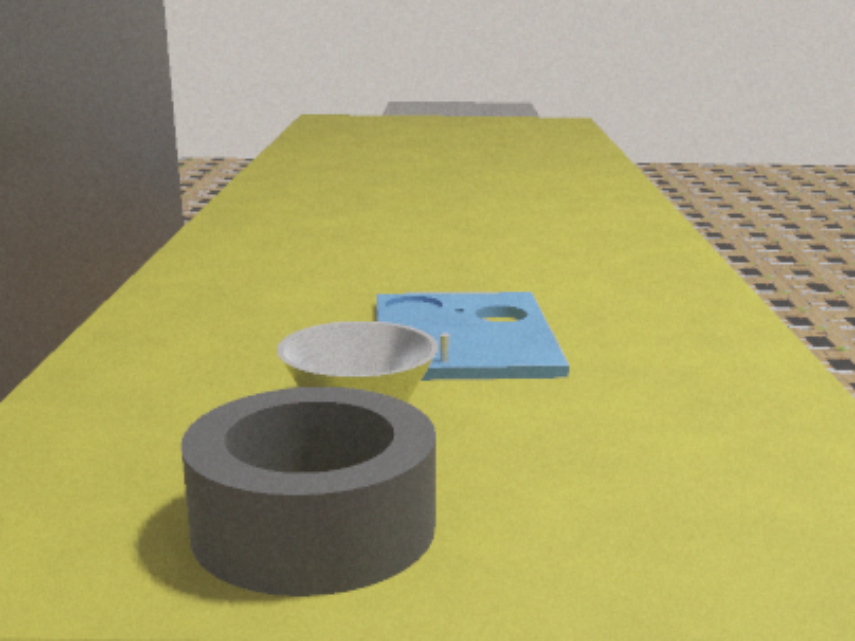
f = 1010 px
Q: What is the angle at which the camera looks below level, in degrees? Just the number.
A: 19
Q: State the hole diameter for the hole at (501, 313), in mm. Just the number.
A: 39
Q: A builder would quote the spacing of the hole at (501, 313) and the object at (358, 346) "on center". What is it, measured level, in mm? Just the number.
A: 187
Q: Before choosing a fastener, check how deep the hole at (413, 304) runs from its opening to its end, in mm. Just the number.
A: 5
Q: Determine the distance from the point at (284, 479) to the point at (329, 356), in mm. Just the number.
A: 205
